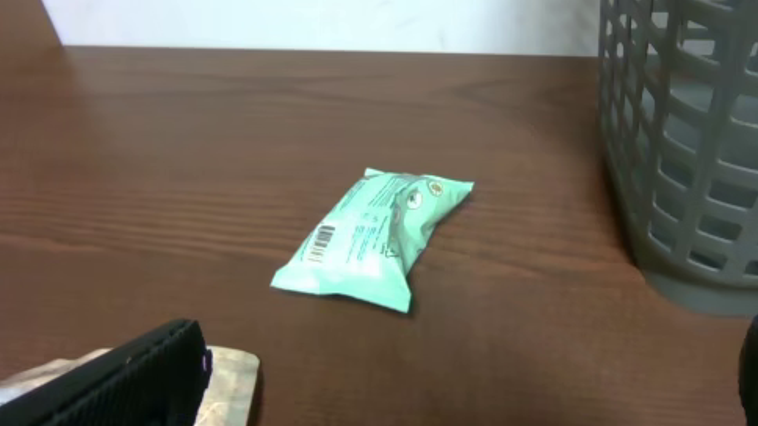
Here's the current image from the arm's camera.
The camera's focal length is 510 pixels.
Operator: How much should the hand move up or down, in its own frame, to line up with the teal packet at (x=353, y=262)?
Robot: 103 mm down
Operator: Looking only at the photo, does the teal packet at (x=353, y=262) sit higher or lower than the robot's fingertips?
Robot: higher
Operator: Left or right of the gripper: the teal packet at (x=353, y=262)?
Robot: left
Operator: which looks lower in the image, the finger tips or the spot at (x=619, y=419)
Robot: the spot at (x=619, y=419)
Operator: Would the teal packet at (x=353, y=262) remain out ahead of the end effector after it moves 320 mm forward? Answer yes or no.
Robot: no
